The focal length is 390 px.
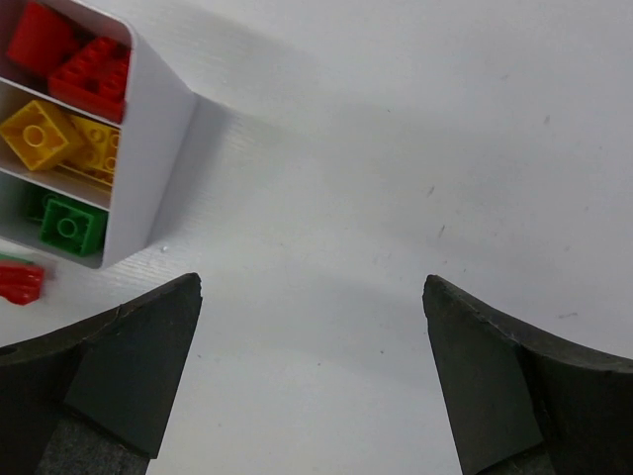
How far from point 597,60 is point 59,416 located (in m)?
0.438

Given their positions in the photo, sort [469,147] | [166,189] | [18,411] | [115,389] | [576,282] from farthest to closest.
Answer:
1. [576,282]
2. [469,147]
3. [166,189]
4. [115,389]
5. [18,411]

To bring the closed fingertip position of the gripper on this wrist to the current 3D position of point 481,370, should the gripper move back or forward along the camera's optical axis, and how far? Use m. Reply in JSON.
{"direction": "back", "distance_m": 0.055}

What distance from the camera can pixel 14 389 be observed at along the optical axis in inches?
2.43

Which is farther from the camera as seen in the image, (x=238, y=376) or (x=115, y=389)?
(x=238, y=376)

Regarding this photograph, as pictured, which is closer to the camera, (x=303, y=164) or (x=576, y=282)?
(x=303, y=164)

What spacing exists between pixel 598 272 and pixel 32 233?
0.478 meters

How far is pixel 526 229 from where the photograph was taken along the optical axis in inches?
13.88

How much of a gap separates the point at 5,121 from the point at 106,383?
0.233 metres

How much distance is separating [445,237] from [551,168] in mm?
115

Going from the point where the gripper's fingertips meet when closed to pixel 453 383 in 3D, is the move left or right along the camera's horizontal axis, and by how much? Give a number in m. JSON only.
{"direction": "right", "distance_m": 0.044}

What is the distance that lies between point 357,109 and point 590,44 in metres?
0.215

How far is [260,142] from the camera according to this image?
0.325 meters

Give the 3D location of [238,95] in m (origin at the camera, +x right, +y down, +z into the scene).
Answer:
(-0.071, -0.115, 0.319)

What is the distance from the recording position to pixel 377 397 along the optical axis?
1.184 feet

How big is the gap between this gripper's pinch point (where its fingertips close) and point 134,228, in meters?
0.185

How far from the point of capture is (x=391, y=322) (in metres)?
0.353

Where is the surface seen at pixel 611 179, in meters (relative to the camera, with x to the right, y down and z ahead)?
(0.264, -0.051, 0.354)

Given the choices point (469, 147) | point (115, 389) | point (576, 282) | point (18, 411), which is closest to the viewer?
point (18, 411)

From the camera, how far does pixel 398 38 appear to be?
12.73 inches

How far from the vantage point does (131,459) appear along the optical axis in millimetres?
98

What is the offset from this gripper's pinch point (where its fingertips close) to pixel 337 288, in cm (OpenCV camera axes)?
(1.7, 2.8, 19.6)

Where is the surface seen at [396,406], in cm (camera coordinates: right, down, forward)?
(6.7, 16.0, 36.3)

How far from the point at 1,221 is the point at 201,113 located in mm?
161

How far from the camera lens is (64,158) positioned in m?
0.256

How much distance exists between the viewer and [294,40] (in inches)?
12.48

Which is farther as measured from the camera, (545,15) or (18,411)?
(545,15)
